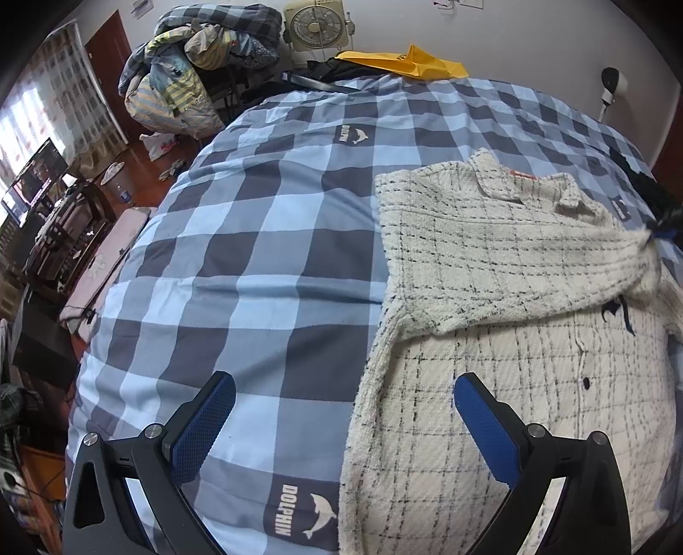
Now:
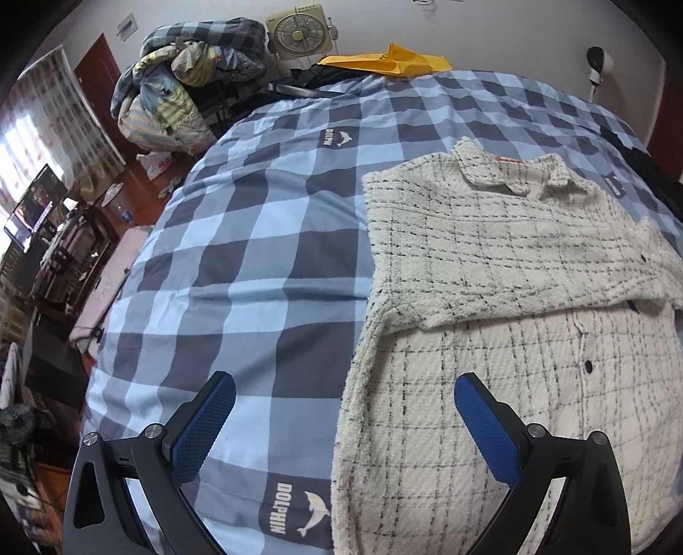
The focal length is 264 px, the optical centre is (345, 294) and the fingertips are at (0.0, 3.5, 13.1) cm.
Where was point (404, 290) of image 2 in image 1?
[417, 297]
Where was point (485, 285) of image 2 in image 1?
[493, 291]
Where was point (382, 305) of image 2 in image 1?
[396, 311]
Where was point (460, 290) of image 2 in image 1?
[470, 296]
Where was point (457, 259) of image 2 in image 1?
[465, 265]
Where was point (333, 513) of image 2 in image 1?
[340, 516]
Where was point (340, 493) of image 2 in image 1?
[349, 497]
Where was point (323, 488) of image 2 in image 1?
[330, 490]
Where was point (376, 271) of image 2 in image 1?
[389, 277]
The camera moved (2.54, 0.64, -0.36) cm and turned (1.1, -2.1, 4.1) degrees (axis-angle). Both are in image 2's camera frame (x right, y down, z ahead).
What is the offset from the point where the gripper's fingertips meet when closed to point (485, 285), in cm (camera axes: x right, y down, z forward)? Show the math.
Same point in image 1: (493, 291)
Lens distortion: too large to triangulate
Depth: about 23.8 cm
Right of the camera: about 14.0 cm
Down from the camera: about -0.9 cm
From the fingertips = (right, down, depth) - fingertips = (14.0, -0.9, 23.8) - (0.0, 3.5, 13.1) = (14.0, -4.4, 10.7) cm
If I closed now, would that point be between the fingertips? no
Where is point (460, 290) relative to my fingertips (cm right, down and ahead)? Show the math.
Same point in image 1: (470, 296)
Lens distortion: too large to triangulate
Depth: about 23.8 cm
Right of the camera: about 11.1 cm
Down from the camera: about -0.4 cm
From the fingertips = (right, down, depth) - fingertips = (11.1, -0.4, 23.8) - (0.0, 3.5, 13.1) = (11.1, -3.9, 10.7) cm
If I closed now, would that point be between the fingertips? no
